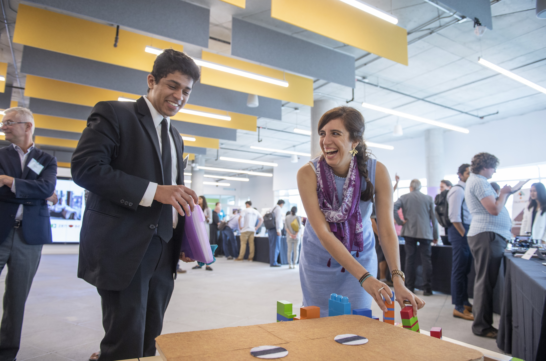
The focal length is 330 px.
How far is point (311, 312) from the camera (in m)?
0.952
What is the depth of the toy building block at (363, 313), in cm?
97.5
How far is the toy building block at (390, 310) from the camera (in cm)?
92.8
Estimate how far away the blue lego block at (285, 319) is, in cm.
101.5
